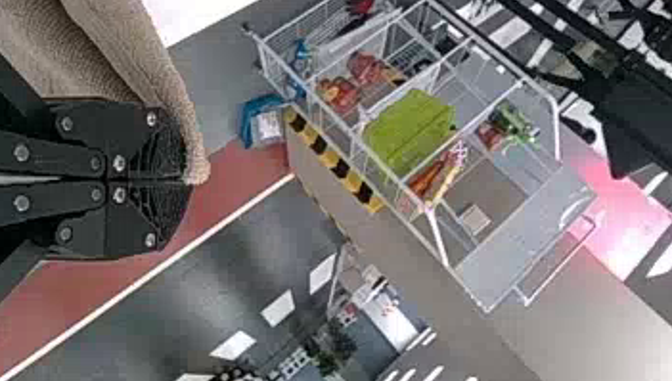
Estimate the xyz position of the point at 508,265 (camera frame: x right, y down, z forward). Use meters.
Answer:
(0.669, 0.289, 1.627)

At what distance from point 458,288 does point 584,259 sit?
672 mm

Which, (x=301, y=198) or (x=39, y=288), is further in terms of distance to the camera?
(x=301, y=198)

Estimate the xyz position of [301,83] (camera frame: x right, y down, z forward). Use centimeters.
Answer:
(-13.5, -42.0, 160.9)

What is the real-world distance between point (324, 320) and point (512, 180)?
1109.3 cm

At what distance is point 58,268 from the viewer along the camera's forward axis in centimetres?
208.8

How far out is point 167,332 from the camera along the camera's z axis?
13.378ft

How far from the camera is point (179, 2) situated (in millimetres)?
469

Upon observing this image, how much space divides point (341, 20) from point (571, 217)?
1.311 m

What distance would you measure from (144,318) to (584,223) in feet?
10.576

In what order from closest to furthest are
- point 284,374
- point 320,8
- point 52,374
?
1. point 320,8
2. point 52,374
3. point 284,374

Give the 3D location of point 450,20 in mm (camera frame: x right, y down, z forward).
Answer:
(494, -736, 1766)

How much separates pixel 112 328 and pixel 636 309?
332.8 centimetres

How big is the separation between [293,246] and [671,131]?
384.1 cm

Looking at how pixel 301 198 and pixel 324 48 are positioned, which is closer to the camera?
pixel 324 48

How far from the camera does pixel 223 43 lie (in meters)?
1.685

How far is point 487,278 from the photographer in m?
1.609

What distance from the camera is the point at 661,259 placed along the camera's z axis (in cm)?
422.6

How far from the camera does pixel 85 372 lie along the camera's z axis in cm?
338.2

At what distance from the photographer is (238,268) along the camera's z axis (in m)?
4.092

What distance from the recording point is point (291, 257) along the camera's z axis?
5204 mm

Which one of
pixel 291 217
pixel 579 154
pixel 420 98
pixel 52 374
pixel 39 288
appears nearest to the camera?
pixel 420 98

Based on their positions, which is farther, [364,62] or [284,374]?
[284,374]
